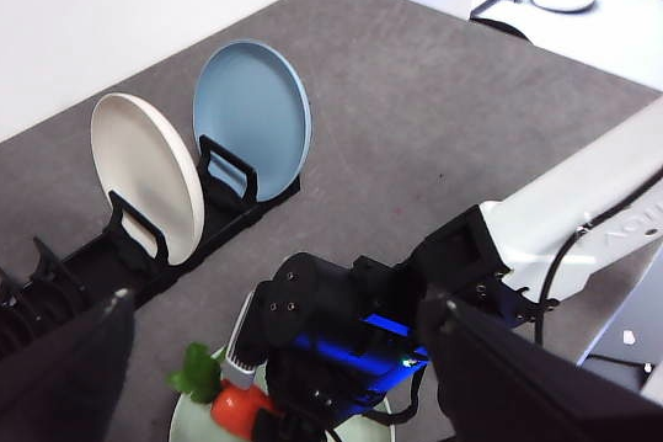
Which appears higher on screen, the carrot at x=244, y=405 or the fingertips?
The fingertips.
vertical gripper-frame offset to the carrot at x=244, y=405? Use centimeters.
Down 23.9 centimeters.
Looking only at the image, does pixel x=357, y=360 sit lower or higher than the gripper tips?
Lower.
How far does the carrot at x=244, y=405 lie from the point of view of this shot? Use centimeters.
44.2 centimeters.
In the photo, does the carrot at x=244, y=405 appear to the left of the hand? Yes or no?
Yes.
